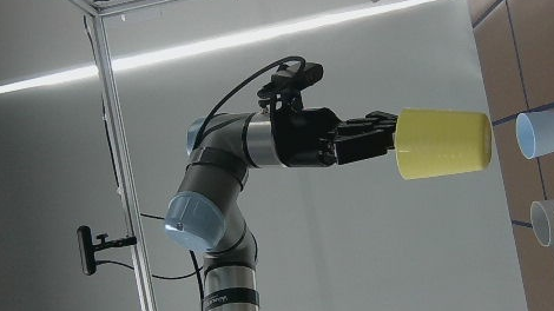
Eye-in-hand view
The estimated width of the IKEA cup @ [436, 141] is 10.4 cm.
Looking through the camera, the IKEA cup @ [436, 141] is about 61.5 cm away.
